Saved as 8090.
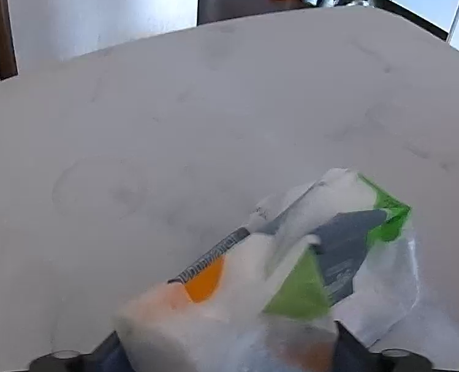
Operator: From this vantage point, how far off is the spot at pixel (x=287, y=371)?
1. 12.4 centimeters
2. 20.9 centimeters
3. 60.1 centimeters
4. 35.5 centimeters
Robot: 1
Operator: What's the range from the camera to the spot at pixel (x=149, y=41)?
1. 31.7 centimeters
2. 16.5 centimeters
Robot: 1
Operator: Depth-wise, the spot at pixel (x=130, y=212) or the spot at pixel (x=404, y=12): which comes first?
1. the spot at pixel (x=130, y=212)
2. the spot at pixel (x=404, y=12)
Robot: 1
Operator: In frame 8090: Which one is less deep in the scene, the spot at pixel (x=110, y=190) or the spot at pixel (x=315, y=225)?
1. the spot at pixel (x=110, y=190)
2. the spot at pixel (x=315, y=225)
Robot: 2
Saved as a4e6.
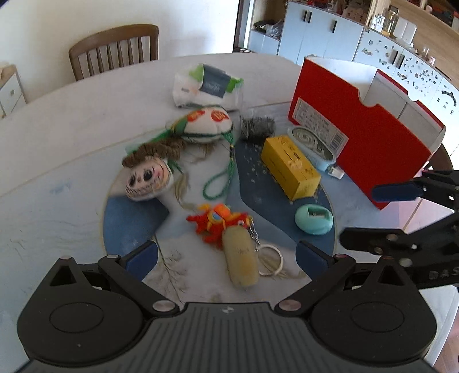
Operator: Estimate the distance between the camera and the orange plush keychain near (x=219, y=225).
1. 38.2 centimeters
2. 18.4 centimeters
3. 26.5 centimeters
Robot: 2
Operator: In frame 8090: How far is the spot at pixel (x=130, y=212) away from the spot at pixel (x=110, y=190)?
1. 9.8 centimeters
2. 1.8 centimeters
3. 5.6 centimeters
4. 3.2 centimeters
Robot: 2
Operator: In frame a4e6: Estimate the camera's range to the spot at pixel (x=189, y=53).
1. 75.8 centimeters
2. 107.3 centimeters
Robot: 2
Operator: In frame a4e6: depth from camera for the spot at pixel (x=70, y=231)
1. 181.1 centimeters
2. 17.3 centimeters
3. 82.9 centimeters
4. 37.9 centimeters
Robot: 2
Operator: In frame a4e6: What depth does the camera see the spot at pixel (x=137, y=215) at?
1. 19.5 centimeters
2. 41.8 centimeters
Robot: 1
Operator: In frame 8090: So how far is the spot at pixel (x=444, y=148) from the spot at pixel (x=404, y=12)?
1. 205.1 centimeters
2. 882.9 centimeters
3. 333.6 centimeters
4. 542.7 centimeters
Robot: 1
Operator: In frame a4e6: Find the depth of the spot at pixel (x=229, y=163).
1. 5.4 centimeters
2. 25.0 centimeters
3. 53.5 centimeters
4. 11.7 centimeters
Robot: 2
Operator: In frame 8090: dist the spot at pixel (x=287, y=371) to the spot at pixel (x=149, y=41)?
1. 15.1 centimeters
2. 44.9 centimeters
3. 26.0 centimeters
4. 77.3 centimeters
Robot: 3
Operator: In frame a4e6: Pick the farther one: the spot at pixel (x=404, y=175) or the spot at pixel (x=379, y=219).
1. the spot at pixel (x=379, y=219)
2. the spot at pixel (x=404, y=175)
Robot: 1
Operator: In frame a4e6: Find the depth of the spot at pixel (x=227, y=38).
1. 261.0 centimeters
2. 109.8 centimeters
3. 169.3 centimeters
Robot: 2
